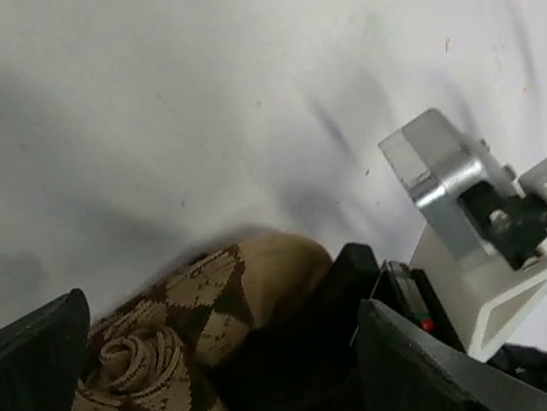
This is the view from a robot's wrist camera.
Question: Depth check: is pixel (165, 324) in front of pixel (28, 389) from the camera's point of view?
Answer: no

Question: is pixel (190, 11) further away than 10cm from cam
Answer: yes

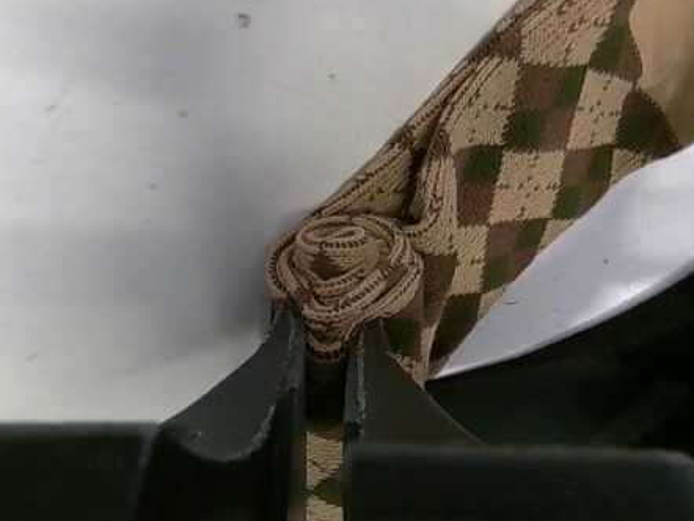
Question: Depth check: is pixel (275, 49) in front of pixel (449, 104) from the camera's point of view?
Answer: yes

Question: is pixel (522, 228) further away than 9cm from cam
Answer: yes

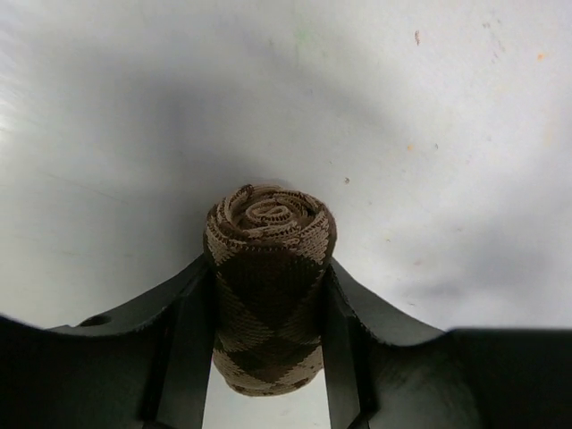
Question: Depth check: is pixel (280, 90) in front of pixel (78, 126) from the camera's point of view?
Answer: no

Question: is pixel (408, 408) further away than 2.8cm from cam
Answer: yes

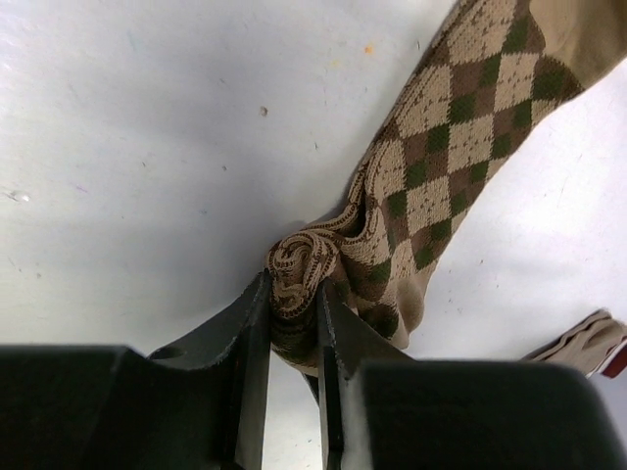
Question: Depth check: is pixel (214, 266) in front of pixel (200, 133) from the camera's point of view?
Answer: no

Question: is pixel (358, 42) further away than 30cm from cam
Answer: no

